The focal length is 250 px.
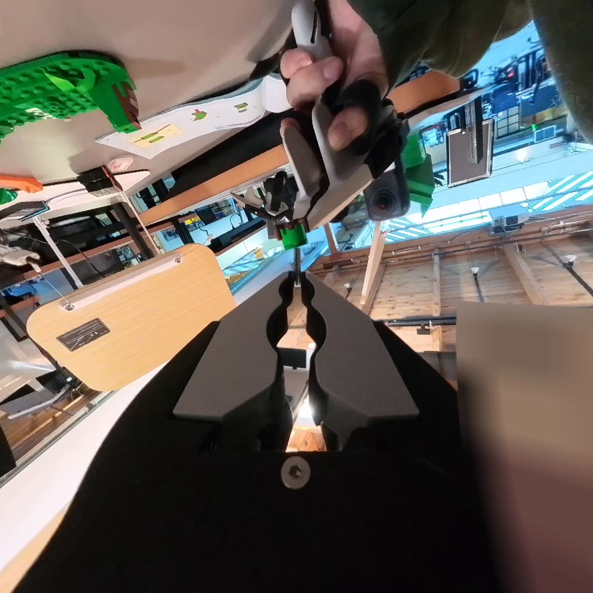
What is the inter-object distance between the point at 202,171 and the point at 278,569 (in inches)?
25.82

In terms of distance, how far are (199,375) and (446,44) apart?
0.804 ft

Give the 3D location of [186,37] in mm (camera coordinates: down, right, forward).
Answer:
(-182, -77, 179)

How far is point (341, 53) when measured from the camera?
0.183m

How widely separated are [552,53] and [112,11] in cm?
24.1

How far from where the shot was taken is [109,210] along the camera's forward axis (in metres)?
2.155

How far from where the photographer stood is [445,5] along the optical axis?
0.152m

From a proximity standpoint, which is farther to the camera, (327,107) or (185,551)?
(327,107)

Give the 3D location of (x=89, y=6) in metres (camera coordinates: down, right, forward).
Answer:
(-0.150, -0.107, 0.132)

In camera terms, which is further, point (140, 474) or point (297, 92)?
point (297, 92)

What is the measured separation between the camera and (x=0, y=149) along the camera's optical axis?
23.0 cm

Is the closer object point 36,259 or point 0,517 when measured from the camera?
point 36,259

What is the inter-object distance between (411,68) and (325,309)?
201 millimetres

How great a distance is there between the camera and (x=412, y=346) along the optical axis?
370.0 centimetres

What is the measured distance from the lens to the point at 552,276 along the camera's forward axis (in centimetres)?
389.2

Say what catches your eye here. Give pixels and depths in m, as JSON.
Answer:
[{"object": "thin grey rod", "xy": [297, 265], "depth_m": 0.144}, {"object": "open instruction booklet", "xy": [178, 124], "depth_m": 0.316}, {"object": "large green plate build", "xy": [60, 87], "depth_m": 0.164}]

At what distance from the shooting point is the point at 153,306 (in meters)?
0.536

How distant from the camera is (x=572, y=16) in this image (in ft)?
0.389
